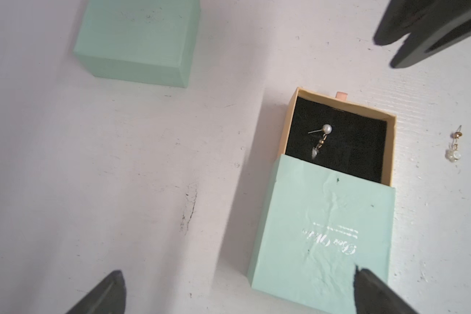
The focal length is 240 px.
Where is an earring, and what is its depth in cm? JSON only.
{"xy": [453, 155], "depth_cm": 22.6}
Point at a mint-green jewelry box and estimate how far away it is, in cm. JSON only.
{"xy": [136, 37], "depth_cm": 20.4}
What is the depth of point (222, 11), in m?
0.260
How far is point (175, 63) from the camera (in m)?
0.199
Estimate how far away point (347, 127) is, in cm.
21.7
